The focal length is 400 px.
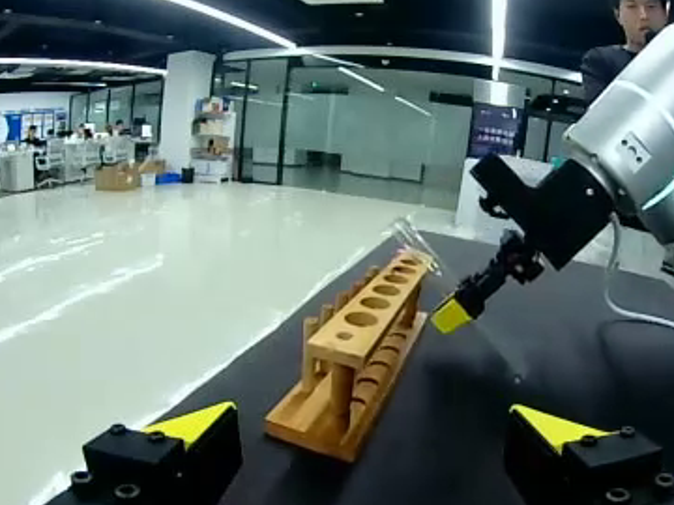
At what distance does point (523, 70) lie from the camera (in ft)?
15.82

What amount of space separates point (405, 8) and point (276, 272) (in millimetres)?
3593

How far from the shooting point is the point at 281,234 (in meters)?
3.93

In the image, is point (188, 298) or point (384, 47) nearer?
point (188, 298)

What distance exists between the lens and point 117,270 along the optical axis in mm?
2713

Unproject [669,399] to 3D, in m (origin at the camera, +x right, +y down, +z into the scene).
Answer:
(0.347, 0.156, 0.284)

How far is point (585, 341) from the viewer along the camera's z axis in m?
0.43

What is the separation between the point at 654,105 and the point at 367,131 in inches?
235.17

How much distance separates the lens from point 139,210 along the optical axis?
4532mm

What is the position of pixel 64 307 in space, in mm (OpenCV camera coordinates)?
(-1739, 321, 2044)

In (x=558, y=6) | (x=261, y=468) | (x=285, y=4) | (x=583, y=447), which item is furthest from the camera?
(x=285, y=4)

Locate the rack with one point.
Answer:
(352, 363)

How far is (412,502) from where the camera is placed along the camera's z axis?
8.03 inches

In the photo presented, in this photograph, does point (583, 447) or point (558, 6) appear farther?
point (558, 6)

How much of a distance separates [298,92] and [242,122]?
1.04 m

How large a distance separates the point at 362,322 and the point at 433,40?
19.114ft

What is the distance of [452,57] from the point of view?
200.32 inches

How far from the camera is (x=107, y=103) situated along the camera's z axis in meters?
6.13
